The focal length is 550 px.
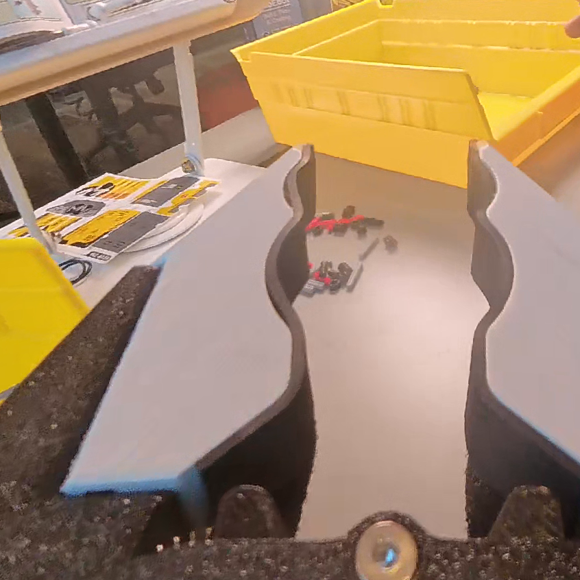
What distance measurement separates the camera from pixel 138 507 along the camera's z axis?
0.225 feet

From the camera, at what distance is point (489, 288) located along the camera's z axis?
10.4cm

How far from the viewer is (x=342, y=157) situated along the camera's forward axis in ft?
1.675

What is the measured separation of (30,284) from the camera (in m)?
0.298

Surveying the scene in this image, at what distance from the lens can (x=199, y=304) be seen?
0.092m

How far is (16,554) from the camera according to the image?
6.7cm

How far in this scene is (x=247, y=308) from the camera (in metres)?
0.090

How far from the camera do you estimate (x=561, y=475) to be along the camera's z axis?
0.064 m
